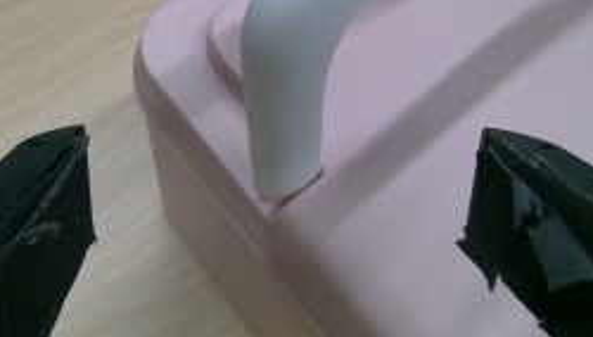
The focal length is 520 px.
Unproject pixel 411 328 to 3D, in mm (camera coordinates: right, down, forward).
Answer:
(30, 42, 144)

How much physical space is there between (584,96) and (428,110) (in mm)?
55

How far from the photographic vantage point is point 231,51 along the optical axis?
0.572ft

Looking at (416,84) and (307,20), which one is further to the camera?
(416,84)

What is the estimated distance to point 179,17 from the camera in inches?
7.31

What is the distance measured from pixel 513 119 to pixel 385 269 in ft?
0.224

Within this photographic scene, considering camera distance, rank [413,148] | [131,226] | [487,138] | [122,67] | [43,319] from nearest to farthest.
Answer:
[43,319]
[487,138]
[413,148]
[131,226]
[122,67]

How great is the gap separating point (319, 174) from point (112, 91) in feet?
0.684

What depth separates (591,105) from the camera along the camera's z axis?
181 millimetres

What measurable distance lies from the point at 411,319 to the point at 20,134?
25.4 cm

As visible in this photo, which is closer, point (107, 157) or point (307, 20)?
point (307, 20)

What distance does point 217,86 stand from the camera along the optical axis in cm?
17.4

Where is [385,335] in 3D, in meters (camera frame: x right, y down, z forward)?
(0.023, 0.044, 0.144)

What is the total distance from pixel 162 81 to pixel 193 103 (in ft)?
0.046

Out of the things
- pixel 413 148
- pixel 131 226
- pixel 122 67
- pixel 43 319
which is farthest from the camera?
pixel 122 67

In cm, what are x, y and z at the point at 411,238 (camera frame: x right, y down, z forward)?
(3.2, 2.0, 15.3)

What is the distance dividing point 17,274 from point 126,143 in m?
0.247

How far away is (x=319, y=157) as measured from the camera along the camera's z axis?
148 mm

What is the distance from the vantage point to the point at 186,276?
0.911ft

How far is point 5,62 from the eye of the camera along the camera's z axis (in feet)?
1.014

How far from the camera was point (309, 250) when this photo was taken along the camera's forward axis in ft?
0.490

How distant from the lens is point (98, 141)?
0.300 metres

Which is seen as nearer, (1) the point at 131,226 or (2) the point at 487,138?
(2) the point at 487,138
